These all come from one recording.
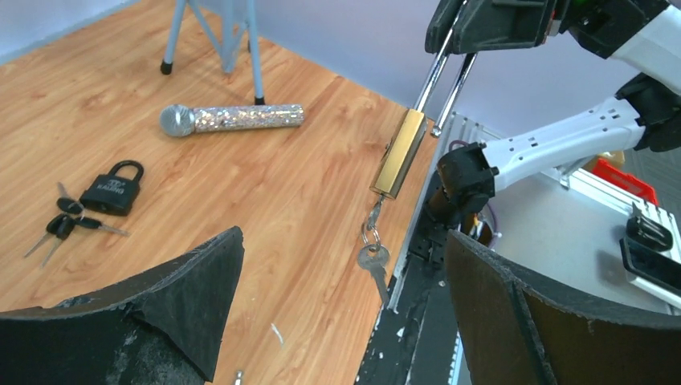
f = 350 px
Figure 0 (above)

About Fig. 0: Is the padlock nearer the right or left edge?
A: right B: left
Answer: B
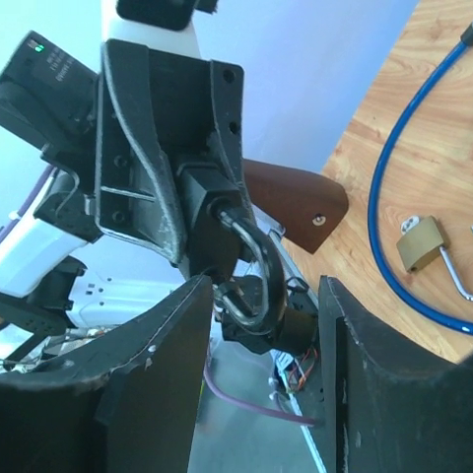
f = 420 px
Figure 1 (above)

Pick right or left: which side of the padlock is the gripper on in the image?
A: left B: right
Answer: A
